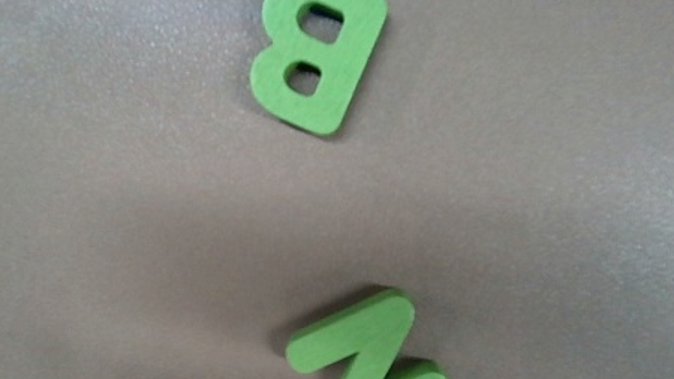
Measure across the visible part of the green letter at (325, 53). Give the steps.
Actual span ≈ 2.2 cm
Edge pixels: (265, 28), (363, 70)
Span in pixels = √((363 − 265)² + (70 − 28)²) = 107 px
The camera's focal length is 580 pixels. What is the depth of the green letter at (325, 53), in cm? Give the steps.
Depth = focal length × actual span ÷ span in pixels = 580 × 2.2 ÷ 107 = 11.9 cm
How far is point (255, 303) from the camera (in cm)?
14.2
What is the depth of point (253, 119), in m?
0.133
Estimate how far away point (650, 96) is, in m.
0.127
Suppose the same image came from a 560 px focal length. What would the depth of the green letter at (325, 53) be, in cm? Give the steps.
Depth = focal length × actual span ÷ span in pixels = 560 × 2.2 ÷ 107 = 11.5 cm
